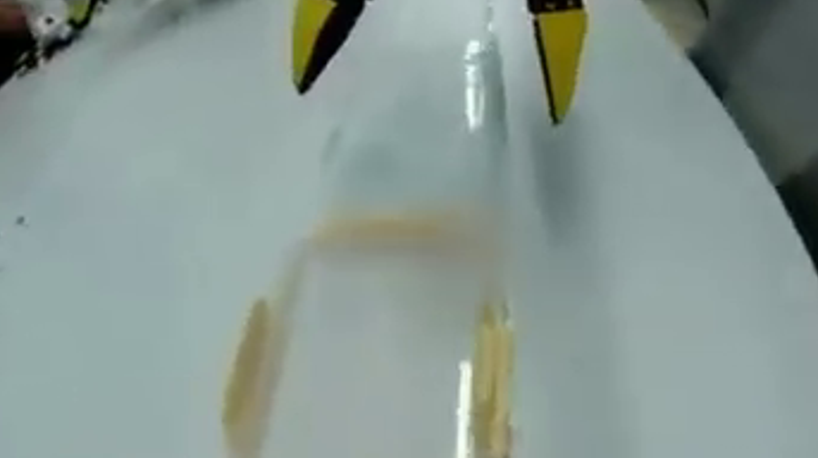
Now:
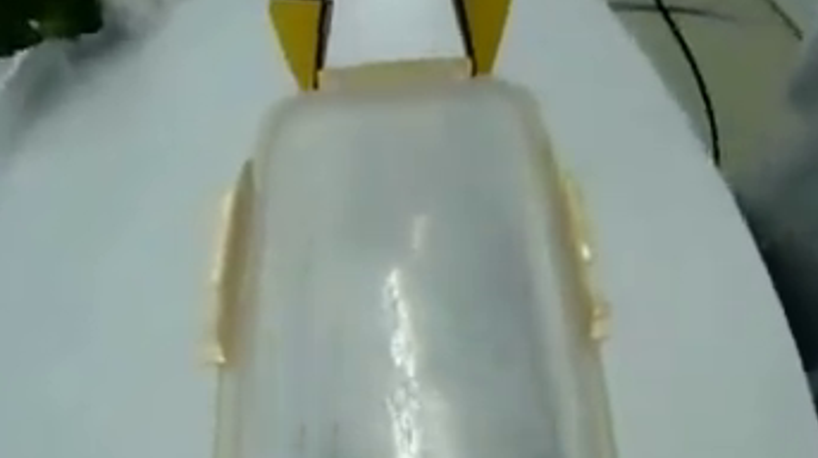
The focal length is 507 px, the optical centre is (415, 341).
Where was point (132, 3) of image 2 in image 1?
out of view
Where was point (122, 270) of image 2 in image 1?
[238, 73]
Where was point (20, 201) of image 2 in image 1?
[158, 59]
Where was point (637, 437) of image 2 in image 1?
[590, 128]
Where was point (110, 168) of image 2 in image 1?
[237, 36]
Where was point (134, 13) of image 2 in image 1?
out of view
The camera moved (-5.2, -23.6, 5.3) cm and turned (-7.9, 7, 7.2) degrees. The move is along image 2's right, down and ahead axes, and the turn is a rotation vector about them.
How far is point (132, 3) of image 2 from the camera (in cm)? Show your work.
Same point in image 1: out of view, so can't triangulate
Estimated depth ≈ 40.4 cm
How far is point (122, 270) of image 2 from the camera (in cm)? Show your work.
Same point in image 1: (238, 73)
Lens distortion: too large to triangulate
Estimated depth ≈ 30.0 cm
